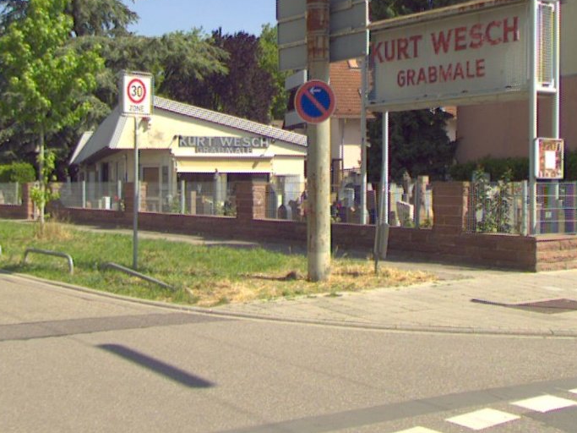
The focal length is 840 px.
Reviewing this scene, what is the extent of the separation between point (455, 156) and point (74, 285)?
26025 mm

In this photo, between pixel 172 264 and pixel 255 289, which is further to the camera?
pixel 172 264

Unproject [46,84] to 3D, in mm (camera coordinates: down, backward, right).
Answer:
(-2914, -18675, -5583)

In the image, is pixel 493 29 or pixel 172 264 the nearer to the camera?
pixel 172 264

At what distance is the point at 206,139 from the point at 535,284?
17839 millimetres

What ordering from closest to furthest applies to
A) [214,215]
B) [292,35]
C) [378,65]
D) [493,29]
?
[292,35], [493,29], [378,65], [214,215]

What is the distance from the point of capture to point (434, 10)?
1610 centimetres

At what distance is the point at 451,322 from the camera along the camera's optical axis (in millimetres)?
9000

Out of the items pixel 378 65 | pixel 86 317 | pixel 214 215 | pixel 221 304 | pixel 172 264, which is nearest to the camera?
pixel 86 317

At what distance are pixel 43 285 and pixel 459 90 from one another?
879 cm

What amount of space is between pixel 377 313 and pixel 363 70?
9019 millimetres

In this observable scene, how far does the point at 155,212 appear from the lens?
23.4 m

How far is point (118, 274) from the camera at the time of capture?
39.1 feet

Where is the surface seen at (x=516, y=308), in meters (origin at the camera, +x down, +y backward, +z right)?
(1.03, -10.28, 2.65)

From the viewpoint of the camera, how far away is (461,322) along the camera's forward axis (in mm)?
8995

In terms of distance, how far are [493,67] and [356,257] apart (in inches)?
178

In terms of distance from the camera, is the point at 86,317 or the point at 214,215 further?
the point at 214,215

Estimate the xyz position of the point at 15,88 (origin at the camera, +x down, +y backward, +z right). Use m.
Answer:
(-2.73, -17.98, -6.05)

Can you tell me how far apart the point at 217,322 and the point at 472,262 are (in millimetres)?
7219

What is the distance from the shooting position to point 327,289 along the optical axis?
36.5 feet

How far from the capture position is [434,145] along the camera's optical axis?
112 ft

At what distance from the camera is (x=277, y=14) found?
1269 centimetres

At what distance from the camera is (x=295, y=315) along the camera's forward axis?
9.33 m
